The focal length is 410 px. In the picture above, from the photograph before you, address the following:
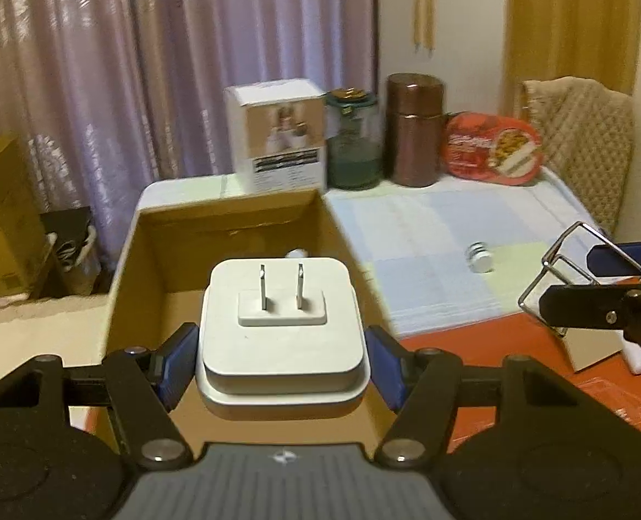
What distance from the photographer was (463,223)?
64.4 cm

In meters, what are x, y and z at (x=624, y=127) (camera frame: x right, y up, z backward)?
(0.809, 0.323, -0.818)

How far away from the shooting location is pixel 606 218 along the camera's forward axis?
947 mm

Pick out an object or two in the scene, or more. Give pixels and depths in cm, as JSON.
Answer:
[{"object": "white charger", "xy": [281, 323], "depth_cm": 13.4}, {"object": "cardboard box", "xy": [234, 213], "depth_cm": 46.1}]

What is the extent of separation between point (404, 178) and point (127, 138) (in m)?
1.223

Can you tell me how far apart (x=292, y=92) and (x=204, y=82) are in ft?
3.077

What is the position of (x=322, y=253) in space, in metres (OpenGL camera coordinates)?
(0.002, 0.008, -0.499)

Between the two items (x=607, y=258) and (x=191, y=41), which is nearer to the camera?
(x=607, y=258)

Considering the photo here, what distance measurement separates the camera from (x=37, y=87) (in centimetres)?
121.2

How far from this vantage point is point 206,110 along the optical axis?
4.679ft

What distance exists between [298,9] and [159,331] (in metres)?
1.290

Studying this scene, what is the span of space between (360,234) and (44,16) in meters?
1.445

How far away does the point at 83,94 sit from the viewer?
1.298 meters

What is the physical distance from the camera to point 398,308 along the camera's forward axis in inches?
19.64

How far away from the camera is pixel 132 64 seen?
1269 millimetres

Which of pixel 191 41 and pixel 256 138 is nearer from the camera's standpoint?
pixel 256 138

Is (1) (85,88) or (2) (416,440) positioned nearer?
(2) (416,440)

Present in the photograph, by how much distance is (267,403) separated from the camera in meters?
0.123
